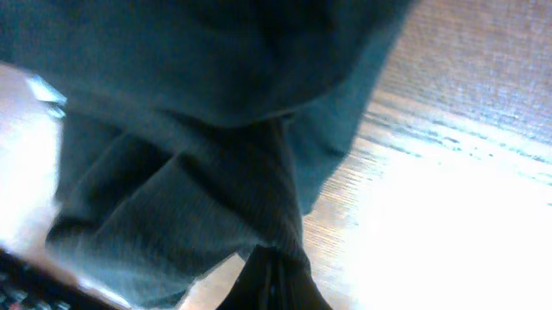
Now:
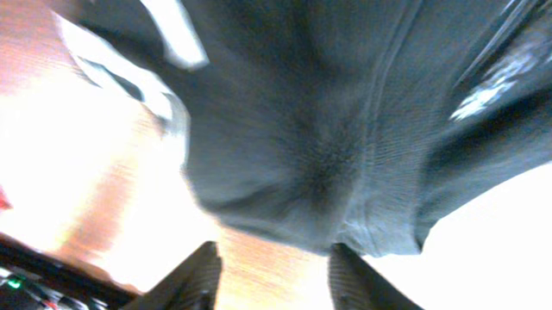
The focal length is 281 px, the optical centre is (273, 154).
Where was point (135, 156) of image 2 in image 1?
hidden
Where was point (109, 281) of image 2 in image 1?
[73, 286]
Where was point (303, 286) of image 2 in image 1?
hidden
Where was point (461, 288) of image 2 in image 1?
[389, 295]
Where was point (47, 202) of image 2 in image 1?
[18, 200]
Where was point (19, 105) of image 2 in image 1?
out of view
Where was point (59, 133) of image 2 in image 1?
[30, 132]
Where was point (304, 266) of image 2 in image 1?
hidden
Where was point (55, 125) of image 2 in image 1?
[27, 124]
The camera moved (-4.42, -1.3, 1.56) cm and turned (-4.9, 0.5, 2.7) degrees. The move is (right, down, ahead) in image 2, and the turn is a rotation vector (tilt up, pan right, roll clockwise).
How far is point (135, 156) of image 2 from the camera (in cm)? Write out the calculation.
Same point in image 1: hidden, so can't triangulate
Estimated depth ~ 21.6 cm
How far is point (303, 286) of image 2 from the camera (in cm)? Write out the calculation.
Same point in image 1: hidden, so can't triangulate
Estimated depth ~ 24.2 cm
